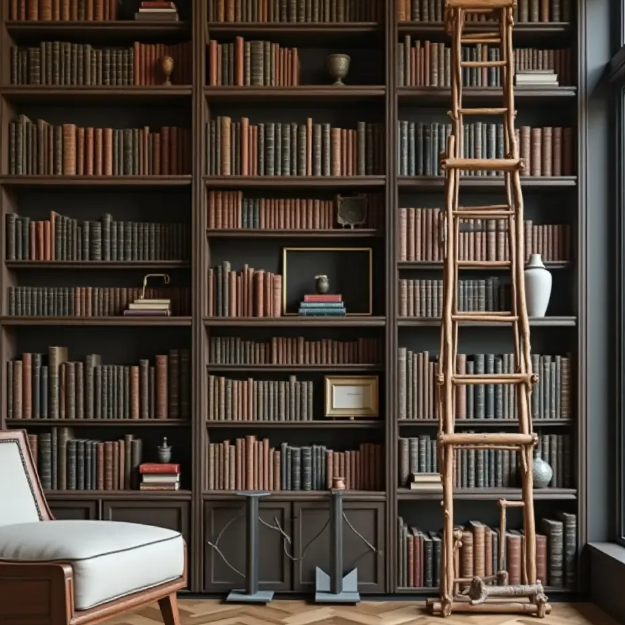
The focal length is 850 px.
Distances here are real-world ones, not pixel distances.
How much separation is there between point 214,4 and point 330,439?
232 centimetres

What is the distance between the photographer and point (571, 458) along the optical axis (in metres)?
4.26

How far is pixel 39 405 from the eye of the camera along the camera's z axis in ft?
14.1

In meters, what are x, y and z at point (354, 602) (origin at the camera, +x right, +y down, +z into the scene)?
(0.20, 1.38, 4.04)

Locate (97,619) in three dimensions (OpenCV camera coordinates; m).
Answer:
(-0.76, 1.08, 3.01)

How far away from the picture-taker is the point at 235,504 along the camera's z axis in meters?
4.23

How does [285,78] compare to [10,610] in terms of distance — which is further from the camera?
[285,78]

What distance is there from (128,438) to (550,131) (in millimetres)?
2657

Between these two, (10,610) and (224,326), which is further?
(224,326)

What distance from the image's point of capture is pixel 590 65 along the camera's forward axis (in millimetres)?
4233

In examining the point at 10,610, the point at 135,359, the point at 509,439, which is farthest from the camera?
the point at 135,359

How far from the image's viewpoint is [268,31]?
4.35 meters

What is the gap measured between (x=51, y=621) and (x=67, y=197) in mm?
2403

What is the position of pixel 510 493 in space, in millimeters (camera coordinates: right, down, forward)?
(973, 890, 4176)

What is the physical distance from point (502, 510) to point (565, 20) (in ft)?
8.10

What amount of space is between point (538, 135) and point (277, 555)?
248 centimetres

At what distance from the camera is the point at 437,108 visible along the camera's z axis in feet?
14.9

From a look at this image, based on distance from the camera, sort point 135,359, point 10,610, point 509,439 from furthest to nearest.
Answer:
point 135,359, point 509,439, point 10,610

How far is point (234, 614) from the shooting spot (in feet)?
12.8

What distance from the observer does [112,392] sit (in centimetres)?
431

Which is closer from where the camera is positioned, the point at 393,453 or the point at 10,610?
the point at 10,610

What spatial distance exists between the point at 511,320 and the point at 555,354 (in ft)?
2.19

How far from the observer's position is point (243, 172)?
431 centimetres
